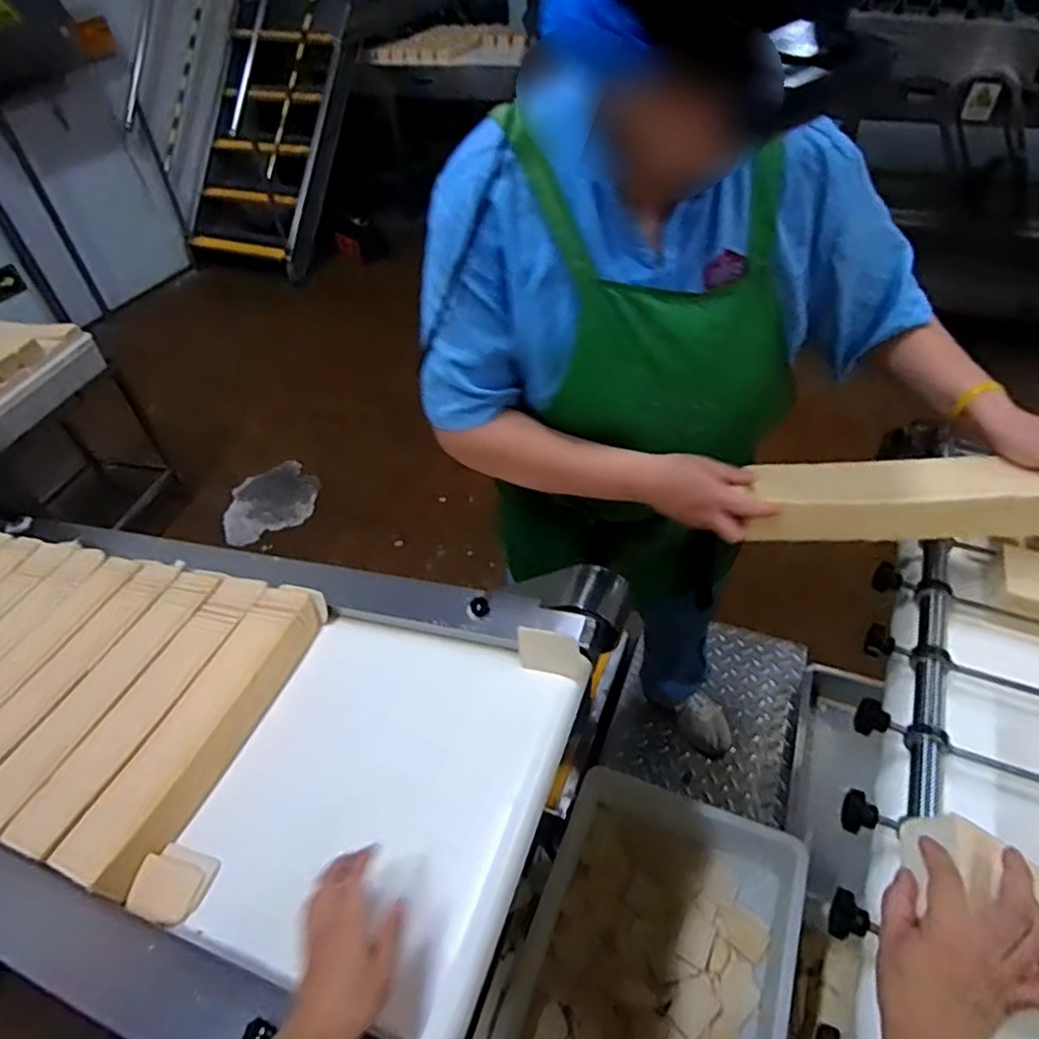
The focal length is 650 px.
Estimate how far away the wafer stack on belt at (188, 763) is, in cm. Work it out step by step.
Edge pixels: (318, 594), (80, 885)
Physical size ≈ 45.5 cm
Size in the image = √((318 − 80)² + (885 − 594)²) = 376 px
Distance = focal length × physical size / size in the image = 650 × 45.5 / 376 = 78.7 cm
